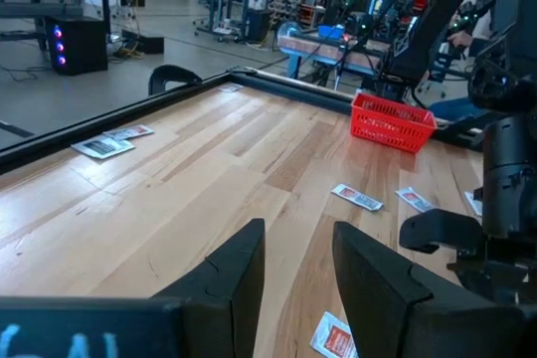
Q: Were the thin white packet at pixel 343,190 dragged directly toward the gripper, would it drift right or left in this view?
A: Left.
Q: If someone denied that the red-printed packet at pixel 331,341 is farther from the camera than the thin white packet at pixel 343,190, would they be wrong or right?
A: Right.
